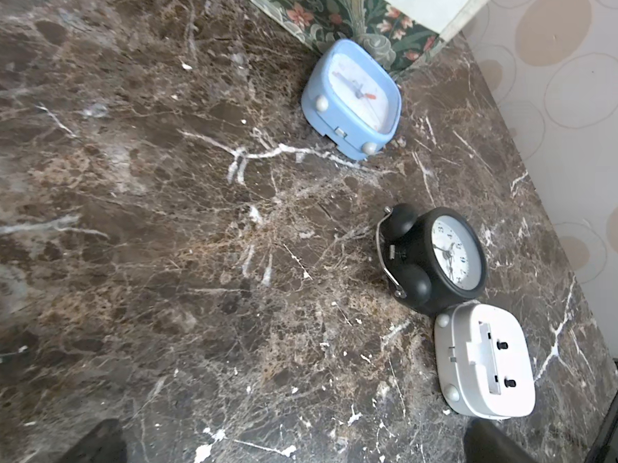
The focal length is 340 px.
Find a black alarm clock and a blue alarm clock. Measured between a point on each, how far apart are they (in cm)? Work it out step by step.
Black alarm clock: pixel (431, 255), depth ≈ 28.3 cm
Blue alarm clock: pixel (352, 101), depth ≈ 30.6 cm
Gap across the image ≈ 14.1 cm
Depth gap = 30.6 − 28.3 = 2.3 cm
Straight-line distance = √(gap across the image² + depth gap²) = √(14.1² + 2.3²) = 14.3 cm
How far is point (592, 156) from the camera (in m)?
0.554
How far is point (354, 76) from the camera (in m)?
0.318
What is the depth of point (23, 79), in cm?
20.3
